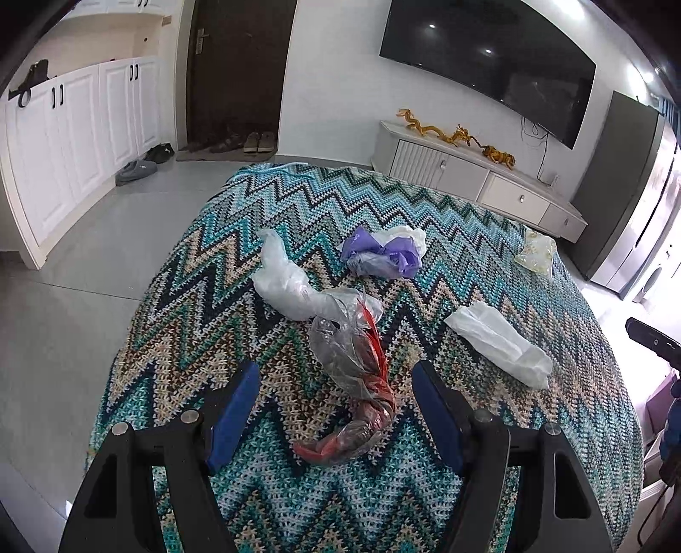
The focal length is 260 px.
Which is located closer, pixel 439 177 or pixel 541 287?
pixel 541 287

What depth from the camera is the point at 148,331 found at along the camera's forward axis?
0.153 meters

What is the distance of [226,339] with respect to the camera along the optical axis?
16.5cm

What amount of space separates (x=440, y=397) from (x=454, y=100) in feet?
5.632

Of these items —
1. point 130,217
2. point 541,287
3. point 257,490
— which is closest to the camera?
point 257,490

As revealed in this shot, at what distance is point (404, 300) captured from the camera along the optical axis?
0.719 feet

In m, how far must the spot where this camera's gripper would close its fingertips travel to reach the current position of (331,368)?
0.021

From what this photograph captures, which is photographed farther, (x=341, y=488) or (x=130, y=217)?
(x=130, y=217)

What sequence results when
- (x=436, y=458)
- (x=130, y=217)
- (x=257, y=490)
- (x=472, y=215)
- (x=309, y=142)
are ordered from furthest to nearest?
(x=309, y=142) → (x=130, y=217) → (x=472, y=215) → (x=436, y=458) → (x=257, y=490)

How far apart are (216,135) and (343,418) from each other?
235.6 centimetres

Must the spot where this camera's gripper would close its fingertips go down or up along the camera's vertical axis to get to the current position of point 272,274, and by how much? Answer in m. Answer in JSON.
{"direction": "up", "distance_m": 0.049}

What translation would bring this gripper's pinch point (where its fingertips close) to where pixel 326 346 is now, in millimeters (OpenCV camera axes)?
(-6, -5, 23)

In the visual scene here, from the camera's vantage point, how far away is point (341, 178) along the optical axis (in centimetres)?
36.6

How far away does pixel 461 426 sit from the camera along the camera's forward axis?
0.219ft

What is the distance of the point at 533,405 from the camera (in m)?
0.164

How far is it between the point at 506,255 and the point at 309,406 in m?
0.336

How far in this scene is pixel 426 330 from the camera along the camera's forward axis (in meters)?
0.202

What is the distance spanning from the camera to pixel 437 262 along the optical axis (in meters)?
0.268

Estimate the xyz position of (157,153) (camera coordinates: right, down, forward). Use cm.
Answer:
(-137.1, -109.7, 144.1)

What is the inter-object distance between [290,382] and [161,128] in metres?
2.420

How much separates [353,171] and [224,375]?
36.0cm

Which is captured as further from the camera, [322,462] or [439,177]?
[439,177]

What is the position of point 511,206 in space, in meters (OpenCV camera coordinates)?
(1.136, -0.585, 1.345)

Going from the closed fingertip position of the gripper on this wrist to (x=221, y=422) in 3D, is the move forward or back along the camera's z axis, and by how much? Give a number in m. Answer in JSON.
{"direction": "back", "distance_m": 0.062}

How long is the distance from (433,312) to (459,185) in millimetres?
1397

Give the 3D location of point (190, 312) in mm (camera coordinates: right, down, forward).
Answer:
(-107, 12, 171)

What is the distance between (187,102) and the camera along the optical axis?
1.502 meters
